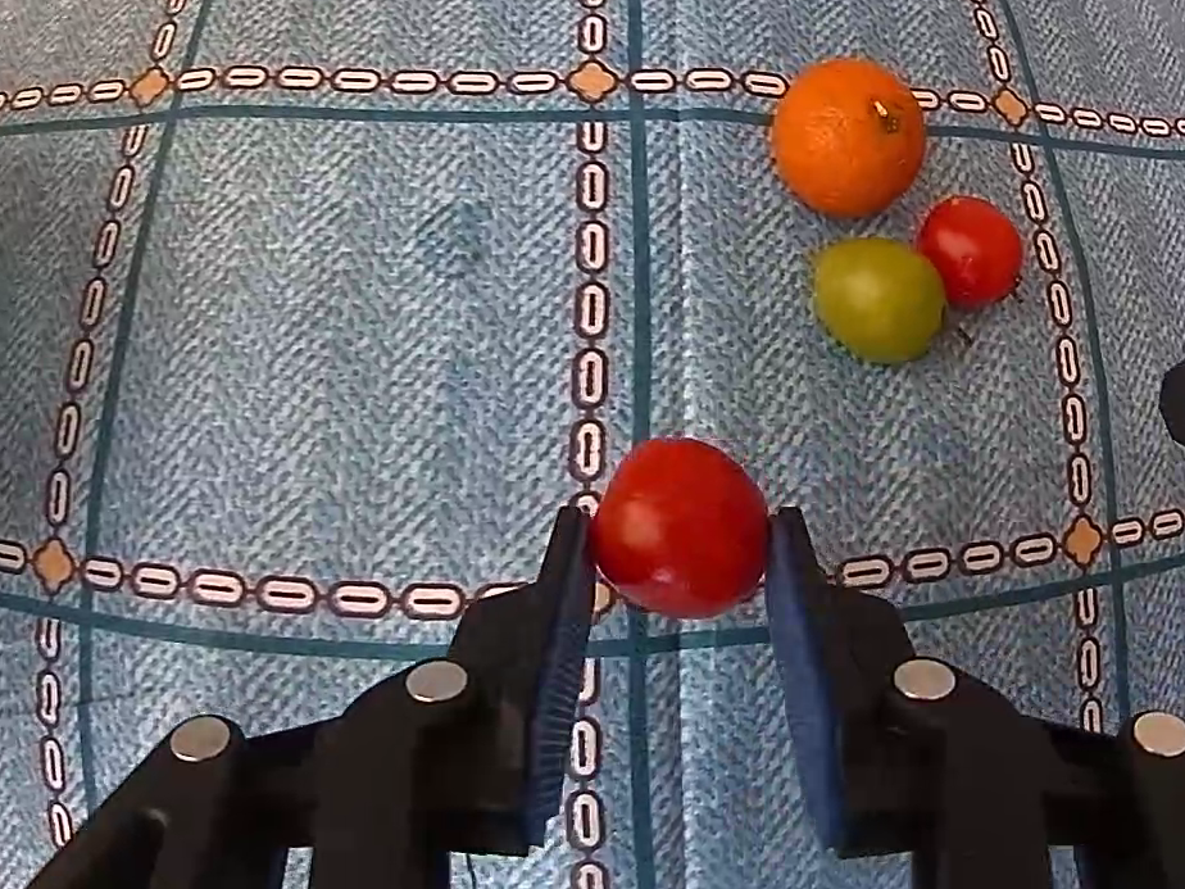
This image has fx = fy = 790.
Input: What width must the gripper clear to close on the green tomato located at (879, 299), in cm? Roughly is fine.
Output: 3 centimeters
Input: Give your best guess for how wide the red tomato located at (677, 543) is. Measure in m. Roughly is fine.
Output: 0.03 meters
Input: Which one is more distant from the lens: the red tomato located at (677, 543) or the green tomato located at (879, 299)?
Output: the green tomato
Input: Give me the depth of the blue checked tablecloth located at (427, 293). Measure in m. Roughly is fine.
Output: 0.18 meters
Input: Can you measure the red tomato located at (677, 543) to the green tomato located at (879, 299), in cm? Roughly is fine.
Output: 8 centimeters
